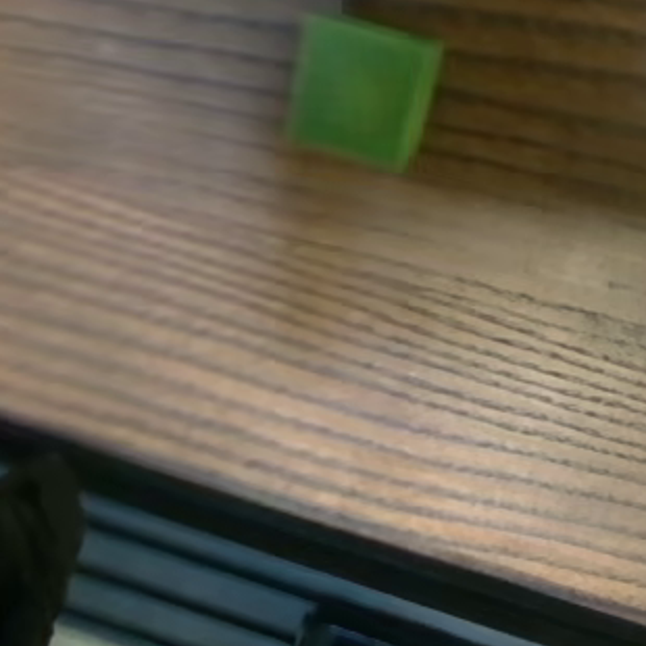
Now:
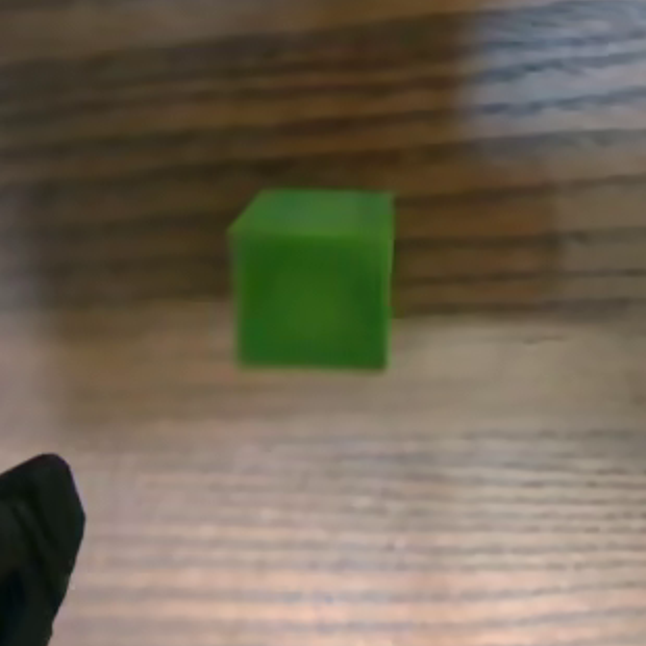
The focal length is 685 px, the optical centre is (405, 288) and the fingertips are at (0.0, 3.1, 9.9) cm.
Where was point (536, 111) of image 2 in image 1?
[579, 0]
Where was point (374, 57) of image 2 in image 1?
out of view
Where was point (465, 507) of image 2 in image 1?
[442, 346]
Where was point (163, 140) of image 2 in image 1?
out of view
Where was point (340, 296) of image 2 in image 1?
[379, 87]
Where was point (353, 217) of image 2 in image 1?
[407, 40]
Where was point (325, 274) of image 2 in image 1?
[371, 72]
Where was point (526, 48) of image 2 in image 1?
out of view
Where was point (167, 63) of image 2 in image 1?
out of view
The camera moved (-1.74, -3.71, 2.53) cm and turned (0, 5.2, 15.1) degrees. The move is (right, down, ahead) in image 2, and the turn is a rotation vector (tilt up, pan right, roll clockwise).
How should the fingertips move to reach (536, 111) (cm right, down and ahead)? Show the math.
Same point in image 1: (579, 0)
Lens distortion: small
Corrected for the turn = (579, 0) rotated by (0, -5.2, -15.1) degrees = (436, -23)
Shift in y = -23 - 111 = -134 px
Pixels from centre = -23 - 288 = -311 px
Depth = (focal length · move down - pixels from centre · move ahead) / shift = (685 · (-3.71) - (-311) · 2.53) / (-134) = (-2541.35 - (-786.83)) / (-134) = -1754.52 / (-134) = 13.1 cm
Right of the camera = (x - centre x) · depth / focal length = (536 - 405) · 13.1 / 685 = 2.5 cm
Down from the camera = (y - centre y) · depth / focal length = (111 - 288) · 13.1 / 685 = -3.4 cm
Offset = (right, down, depth) - fingertips = (2.5, -3.4, 13.1) - (0.0, 3.1, 9.9) = (2.5, -6.5, 3.2) cm
Is that point where the fingertips would close? no
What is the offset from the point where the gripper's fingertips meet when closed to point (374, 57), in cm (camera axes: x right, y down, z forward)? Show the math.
Same point in image 1: out of view, so can't triangulate
Depth by eye ≈ 12.4 cm
Right of the camera = (x - centre x) · depth / focal length = (374 - 405) · 12.4 / 685 = -0.6 cm
Down from the camera = (y - centre y) · depth / focal length = (57 - 288) · 12.4 / 685 = -4.2 cm
Offset = (right, down, depth) - fingertips = (-0.6, -4.2, 12.4) - (0.0, 3.1, 9.9) = (-0.6, -7.3, 2.5) cm
Is that point where the fingertips would close? no
